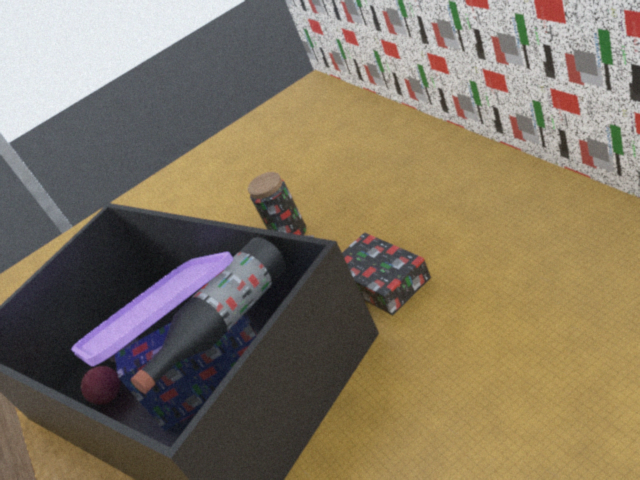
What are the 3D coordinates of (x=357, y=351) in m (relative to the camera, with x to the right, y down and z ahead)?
(0.062, 0.185, 1.157)

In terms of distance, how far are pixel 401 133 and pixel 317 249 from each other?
25.62 inches

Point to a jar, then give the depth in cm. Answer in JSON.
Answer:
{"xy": [276, 204], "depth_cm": 141.3}

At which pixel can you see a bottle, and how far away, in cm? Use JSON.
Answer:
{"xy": [215, 308], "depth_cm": 105.1}

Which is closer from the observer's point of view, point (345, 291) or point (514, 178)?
point (345, 291)

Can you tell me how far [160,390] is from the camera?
116.1 centimetres

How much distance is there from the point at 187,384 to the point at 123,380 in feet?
0.354

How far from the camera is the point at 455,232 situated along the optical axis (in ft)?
4.348

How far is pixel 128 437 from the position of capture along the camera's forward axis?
923mm

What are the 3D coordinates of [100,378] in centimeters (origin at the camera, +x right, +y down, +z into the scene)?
(-40.3, 25.4, 127.8)

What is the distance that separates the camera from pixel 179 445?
2.877ft

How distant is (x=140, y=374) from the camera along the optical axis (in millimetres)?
996

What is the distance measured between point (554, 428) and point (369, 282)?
405mm

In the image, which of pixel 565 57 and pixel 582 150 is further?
pixel 582 150

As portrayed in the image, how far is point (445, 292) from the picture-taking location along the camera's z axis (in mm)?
1218

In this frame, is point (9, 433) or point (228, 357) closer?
point (228, 357)

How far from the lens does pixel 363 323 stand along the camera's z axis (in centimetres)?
116.0

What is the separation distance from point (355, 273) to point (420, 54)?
571 millimetres

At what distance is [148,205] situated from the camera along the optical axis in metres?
1.842
